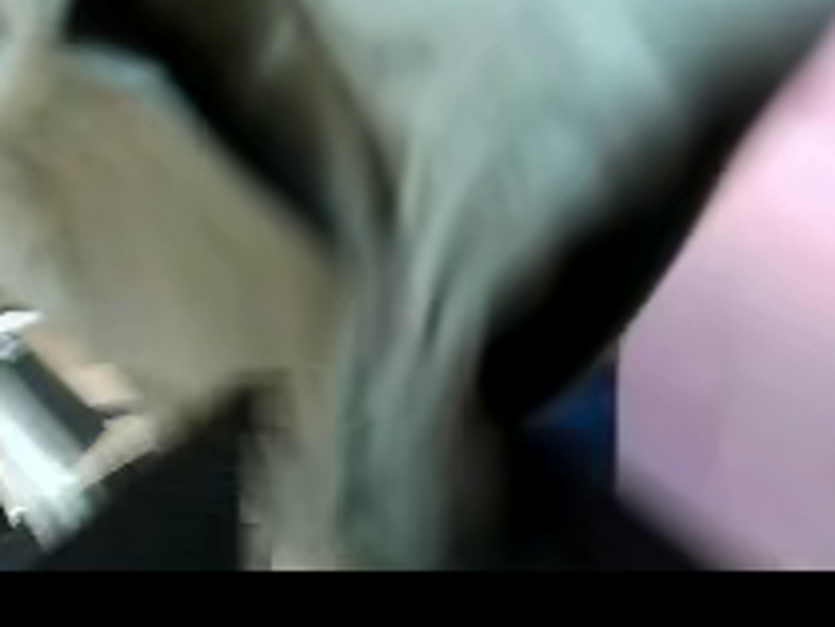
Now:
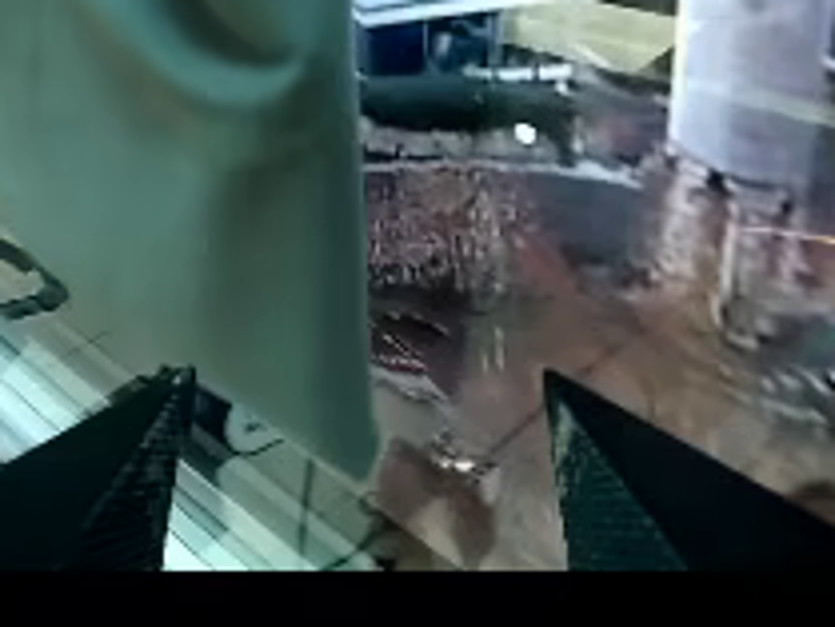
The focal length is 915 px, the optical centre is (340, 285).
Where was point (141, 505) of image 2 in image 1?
on the gripper
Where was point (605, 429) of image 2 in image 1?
on the gripper
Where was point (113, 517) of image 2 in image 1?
on the gripper
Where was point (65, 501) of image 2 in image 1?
on the gripper
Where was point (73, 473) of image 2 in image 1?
on the gripper
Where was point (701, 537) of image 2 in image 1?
on the gripper
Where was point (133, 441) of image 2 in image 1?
on the gripper
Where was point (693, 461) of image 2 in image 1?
on the gripper
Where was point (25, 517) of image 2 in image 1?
on the gripper
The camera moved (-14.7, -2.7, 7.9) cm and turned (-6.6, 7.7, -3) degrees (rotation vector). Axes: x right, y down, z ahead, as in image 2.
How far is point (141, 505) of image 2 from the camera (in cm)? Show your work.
Same point in image 1: it moves with the camera, so can't triangulate
Estimated depth ≈ 14.1 cm
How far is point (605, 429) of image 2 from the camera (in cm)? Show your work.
Same point in image 1: it moves with the camera, so can't triangulate
Estimated depth ≈ 13.8 cm
